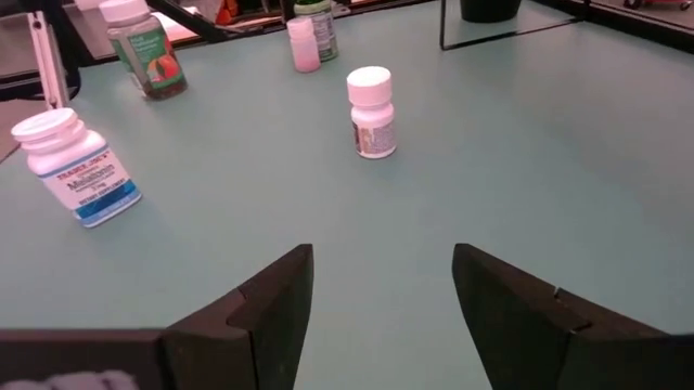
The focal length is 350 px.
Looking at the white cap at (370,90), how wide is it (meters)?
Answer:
Close to 0.03 m.
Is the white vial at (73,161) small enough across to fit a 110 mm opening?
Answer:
yes
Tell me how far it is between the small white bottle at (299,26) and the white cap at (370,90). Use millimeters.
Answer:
It comes to 230 mm.
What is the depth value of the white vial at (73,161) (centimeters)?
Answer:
Roughly 25 cm from the viewpoint.
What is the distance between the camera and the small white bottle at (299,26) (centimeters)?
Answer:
43 cm.
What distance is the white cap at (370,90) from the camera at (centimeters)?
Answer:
The white cap at (370,90) sits about 26 cm away.
